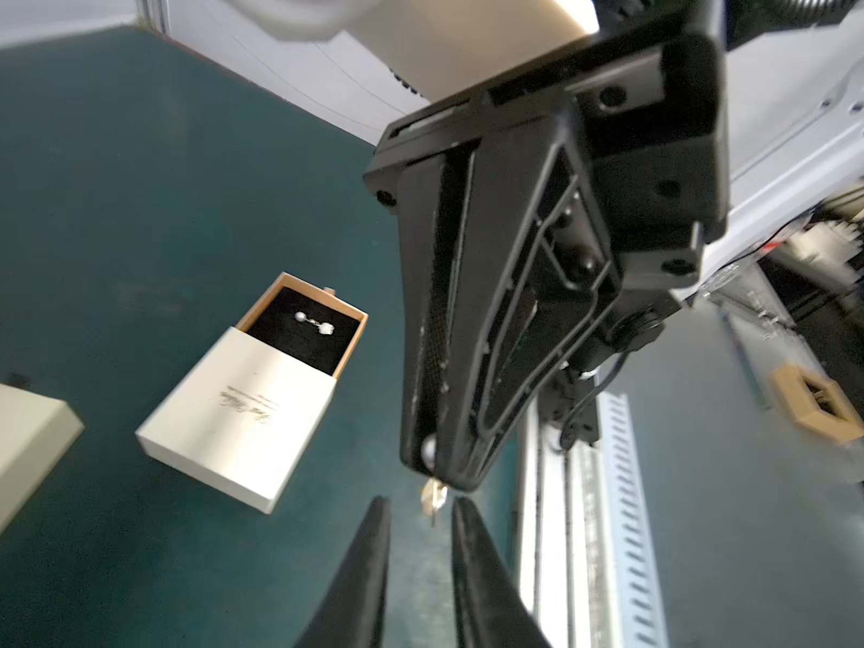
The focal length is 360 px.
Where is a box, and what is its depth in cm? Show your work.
Position in the image: (232, 426)
Opposite edges: (205, 354), (321, 417)
Size in the image = √((321 - 205)² + (417 - 354)²) = 132 px
Real size ≈ 9.2 cm
Depth = focal length · real size / size in the image = 360 · 9.2 / 132 = 25.1 cm
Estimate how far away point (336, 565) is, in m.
0.244
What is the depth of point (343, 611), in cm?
6.1
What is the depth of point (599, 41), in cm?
7.9
